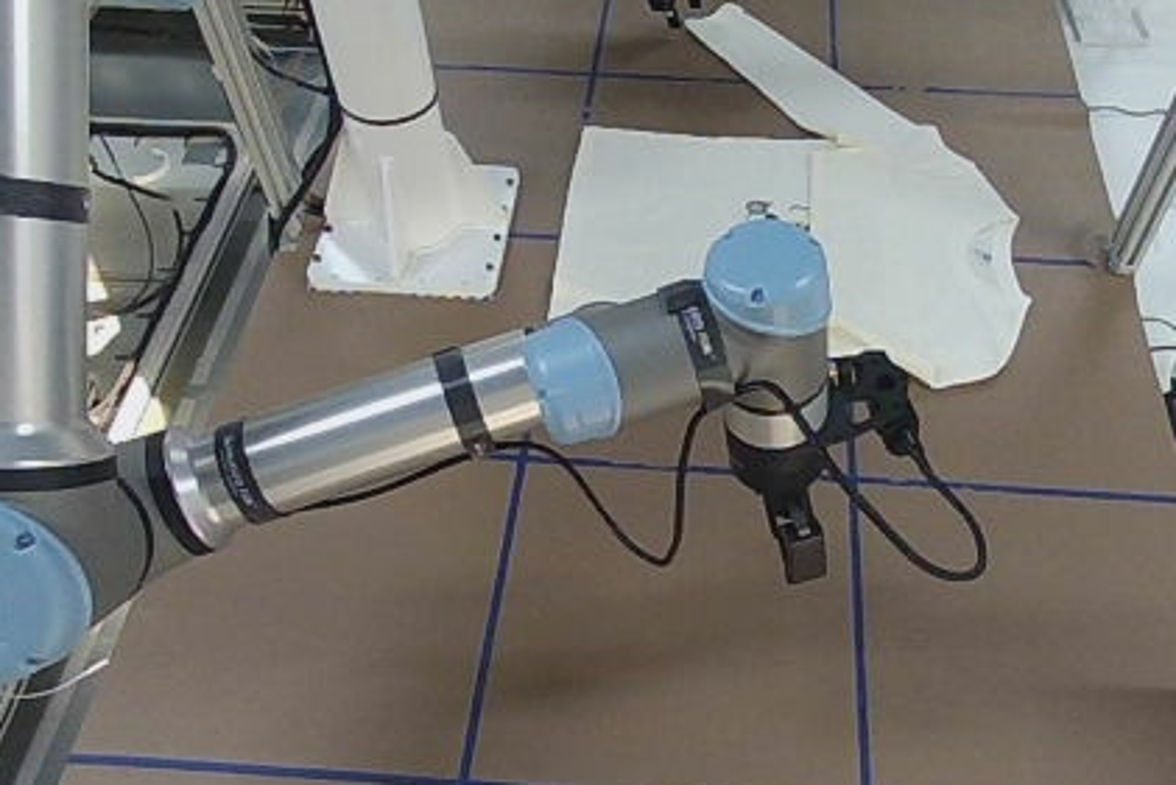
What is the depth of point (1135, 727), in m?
1.06
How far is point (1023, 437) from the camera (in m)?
1.27
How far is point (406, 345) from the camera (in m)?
1.36
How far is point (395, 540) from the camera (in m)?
1.18
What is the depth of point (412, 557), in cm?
116.9
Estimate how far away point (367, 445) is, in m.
0.73
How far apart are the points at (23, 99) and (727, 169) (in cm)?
114.2
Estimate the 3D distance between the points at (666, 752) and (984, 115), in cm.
116.9
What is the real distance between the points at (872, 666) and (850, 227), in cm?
69.3
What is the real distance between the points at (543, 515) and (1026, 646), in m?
0.56
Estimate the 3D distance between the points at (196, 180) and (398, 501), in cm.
188.1
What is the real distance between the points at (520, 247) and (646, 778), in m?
0.79
